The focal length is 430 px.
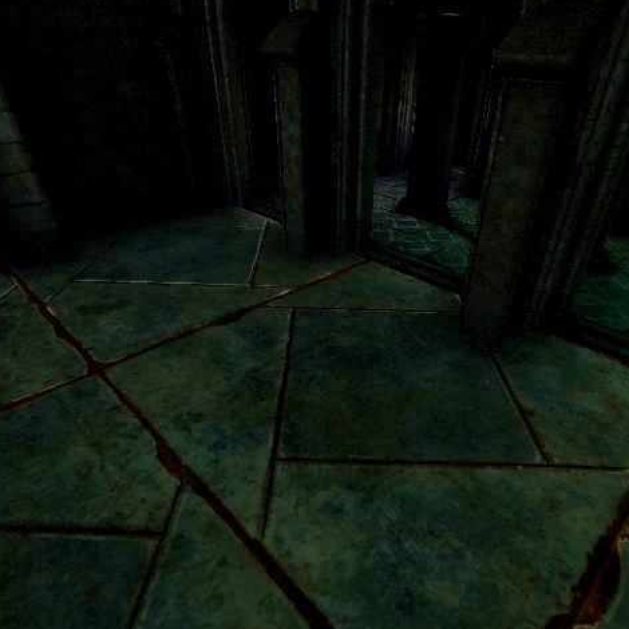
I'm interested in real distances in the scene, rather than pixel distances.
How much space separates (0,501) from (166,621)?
1611 millimetres

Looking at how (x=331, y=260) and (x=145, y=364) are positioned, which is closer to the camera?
(x=145, y=364)

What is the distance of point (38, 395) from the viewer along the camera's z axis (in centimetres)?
410

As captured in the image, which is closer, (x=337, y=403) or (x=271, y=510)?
(x=271, y=510)

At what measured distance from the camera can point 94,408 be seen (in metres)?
3.92

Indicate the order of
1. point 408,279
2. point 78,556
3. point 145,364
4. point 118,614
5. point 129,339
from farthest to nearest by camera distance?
point 408,279, point 129,339, point 145,364, point 78,556, point 118,614

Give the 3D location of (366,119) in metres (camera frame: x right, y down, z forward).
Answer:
(0.72, -2.59, 5.97)

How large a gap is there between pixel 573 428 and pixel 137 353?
14.1 ft

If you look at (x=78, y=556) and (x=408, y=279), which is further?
(x=408, y=279)

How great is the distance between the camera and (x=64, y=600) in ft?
8.20

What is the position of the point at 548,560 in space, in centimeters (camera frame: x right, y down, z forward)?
(151, 159, 252)

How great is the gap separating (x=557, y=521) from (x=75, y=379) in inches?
171

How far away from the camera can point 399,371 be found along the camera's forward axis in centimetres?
426

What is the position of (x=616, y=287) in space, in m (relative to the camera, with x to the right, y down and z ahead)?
(4.59, -0.40, 6.18)

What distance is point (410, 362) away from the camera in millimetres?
4388

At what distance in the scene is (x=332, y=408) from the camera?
3815 mm

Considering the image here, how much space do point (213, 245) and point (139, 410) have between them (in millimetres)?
3869

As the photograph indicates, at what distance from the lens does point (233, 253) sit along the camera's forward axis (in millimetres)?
6933

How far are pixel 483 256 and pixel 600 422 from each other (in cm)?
193

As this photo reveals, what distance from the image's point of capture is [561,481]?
119 inches

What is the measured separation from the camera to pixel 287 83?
574 centimetres

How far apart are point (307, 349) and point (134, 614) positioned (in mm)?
2749

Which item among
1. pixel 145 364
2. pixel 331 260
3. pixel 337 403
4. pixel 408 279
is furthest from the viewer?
pixel 331 260
